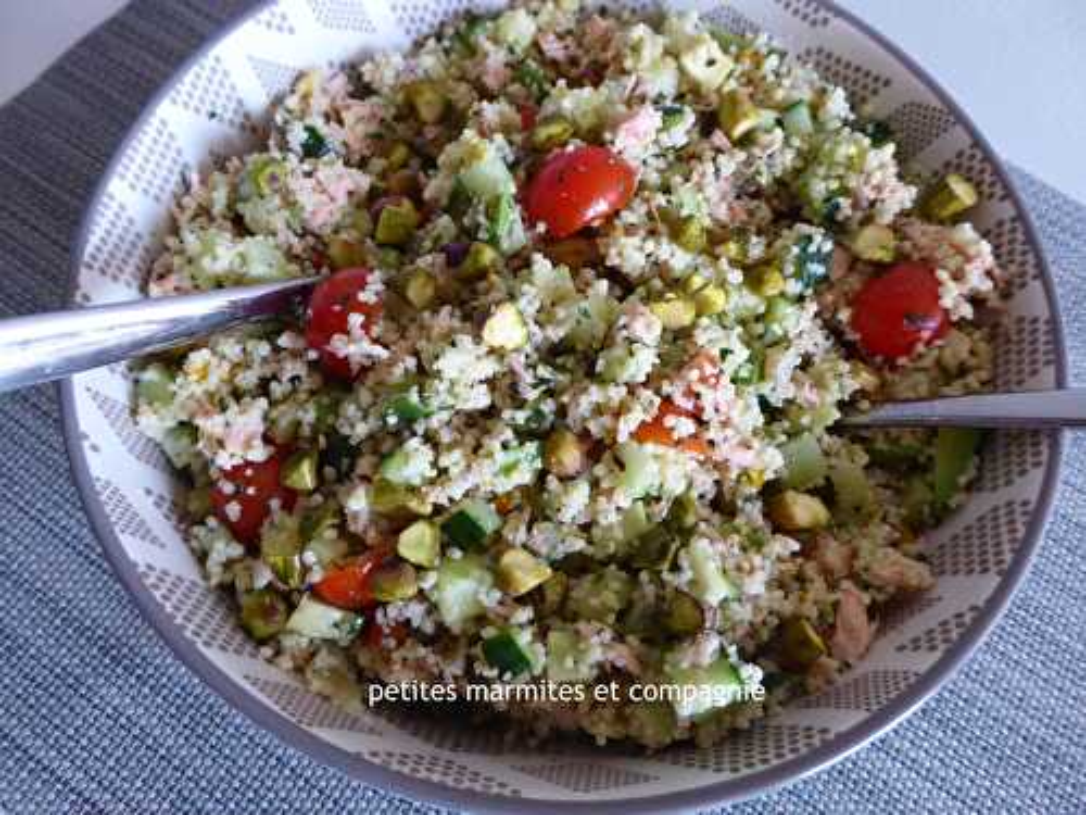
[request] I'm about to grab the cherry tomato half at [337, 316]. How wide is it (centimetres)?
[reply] Roughly 1.8 cm
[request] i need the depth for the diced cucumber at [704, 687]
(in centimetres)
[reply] Roughly 38.1 cm
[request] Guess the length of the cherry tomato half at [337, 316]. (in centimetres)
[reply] Roughly 2.6 cm
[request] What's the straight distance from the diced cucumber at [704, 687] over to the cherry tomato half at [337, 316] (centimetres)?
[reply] Roughly 13.1 cm
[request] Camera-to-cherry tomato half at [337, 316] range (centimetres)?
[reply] Roughly 41.7 cm
